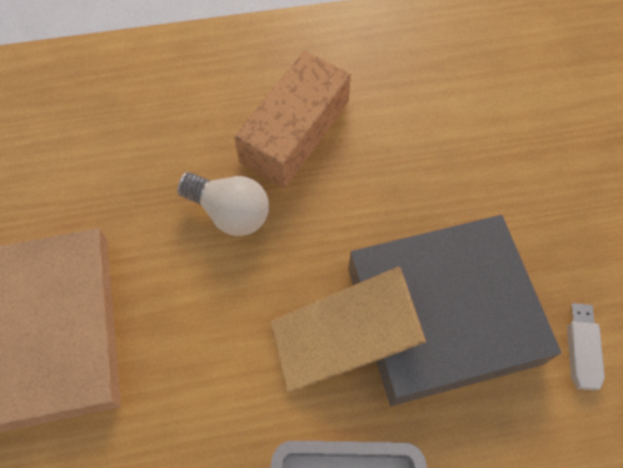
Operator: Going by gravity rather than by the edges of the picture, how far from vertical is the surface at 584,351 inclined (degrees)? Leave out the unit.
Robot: 90
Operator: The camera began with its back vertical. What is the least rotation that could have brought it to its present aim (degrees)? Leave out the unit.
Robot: 66
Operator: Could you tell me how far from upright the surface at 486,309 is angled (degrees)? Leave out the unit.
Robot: 90
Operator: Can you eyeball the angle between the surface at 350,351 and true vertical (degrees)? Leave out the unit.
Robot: 61
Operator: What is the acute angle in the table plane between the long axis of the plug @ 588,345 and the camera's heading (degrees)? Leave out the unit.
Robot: 4
